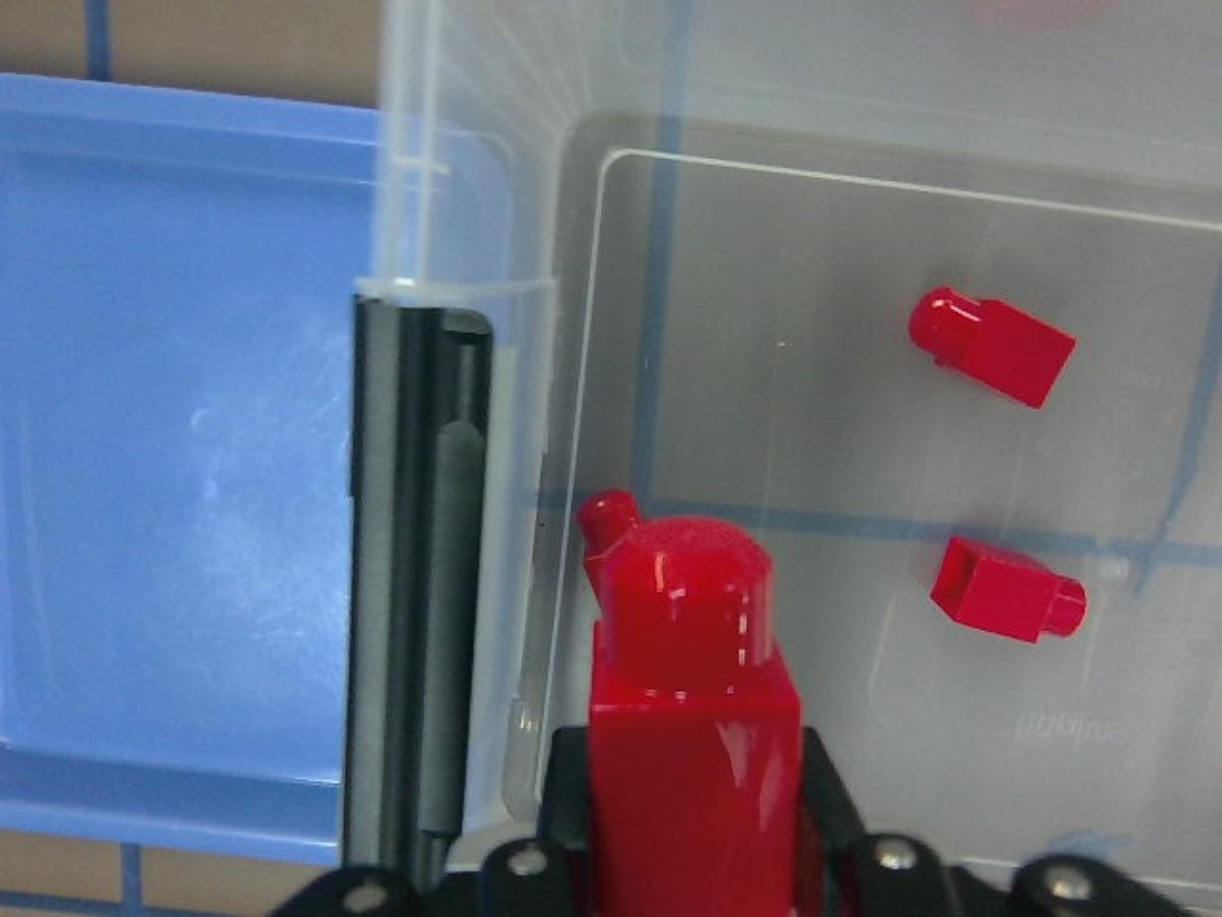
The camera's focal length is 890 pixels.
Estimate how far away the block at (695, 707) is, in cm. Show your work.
True size ≈ 3.0 cm
Opposite edges: (589, 710), (801, 705)
Apparent size = √((801 − 589)² + (710 − 705)²) = 212 px
Distance = focal length × true size ÷ apparent size = 890 × 3.0 ÷ 212 = 12.6 cm
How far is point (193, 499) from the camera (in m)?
0.401
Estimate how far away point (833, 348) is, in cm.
38.3
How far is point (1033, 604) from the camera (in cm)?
36.7
